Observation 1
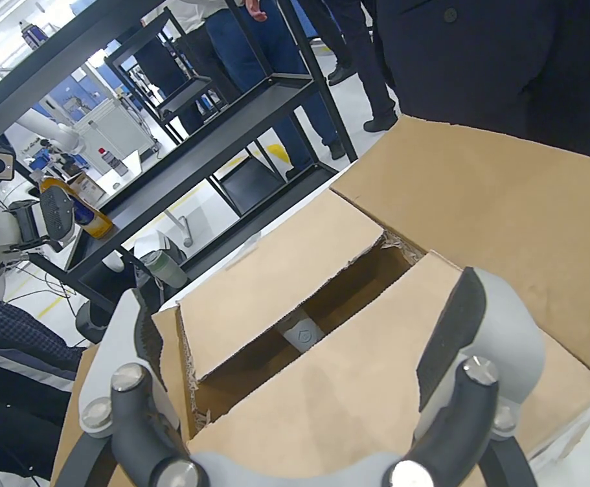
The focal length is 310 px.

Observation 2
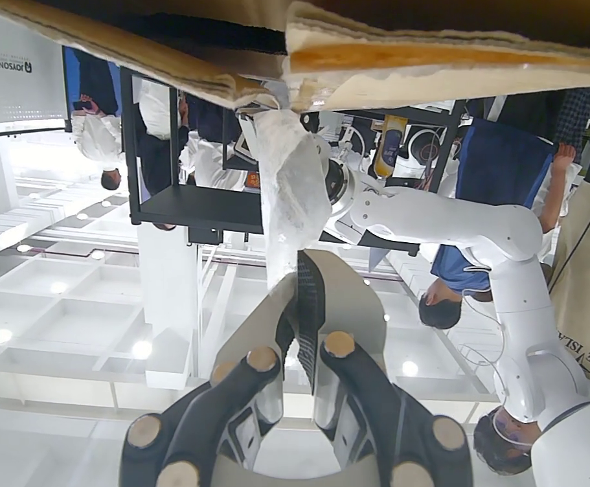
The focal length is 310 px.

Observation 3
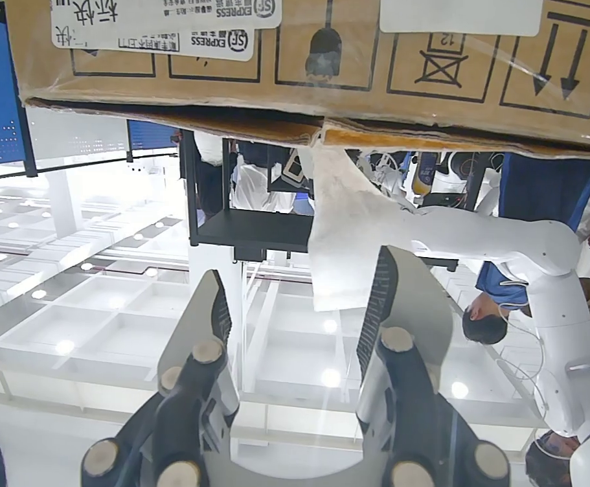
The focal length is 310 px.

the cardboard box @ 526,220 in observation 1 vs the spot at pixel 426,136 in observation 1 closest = cardboard box @ 526,220 in observation 1
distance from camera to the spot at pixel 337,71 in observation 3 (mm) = 103
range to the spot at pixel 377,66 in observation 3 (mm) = 100
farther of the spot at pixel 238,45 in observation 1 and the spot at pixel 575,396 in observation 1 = spot at pixel 238,45 in observation 1
